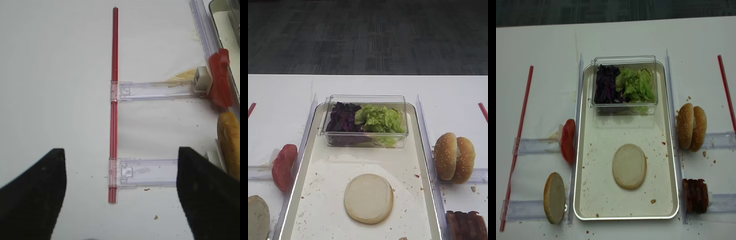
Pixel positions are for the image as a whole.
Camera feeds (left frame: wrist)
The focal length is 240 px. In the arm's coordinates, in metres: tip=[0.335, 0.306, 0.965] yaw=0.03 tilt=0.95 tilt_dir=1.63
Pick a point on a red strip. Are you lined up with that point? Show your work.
Red strip: pixel (113, 120)
Going straight down, the gripper lands at: (125, 226)
Gap right in the picture ≈ -0.016 m
Gap up in the picture ≈ 0.149 m
Picture right, in the arm's axes = (cos(yaw), sin(yaw)) = (cos(0.03), sin(0.03)) = (1.000, 0.030)
Picture up, in the arm's axes = (-sin(yaw), cos(yaw)) = (-0.030, 1.000)
Move = gap right × picture right + gap up × picture up = -0.016 × (1.000, 0.030) + 0.149 × (-0.030, 1.000) = (-0.020, 0.149) m
Goal = tip + move = (0.335, 0.306) + (-0.020, 0.149) = (0.315, 0.455) m
Length of the move = √((-0.020)² + 0.149²) = 0.150 m
Lined up (within 0.02 m)? 0.150 ≥ 0.02, so no
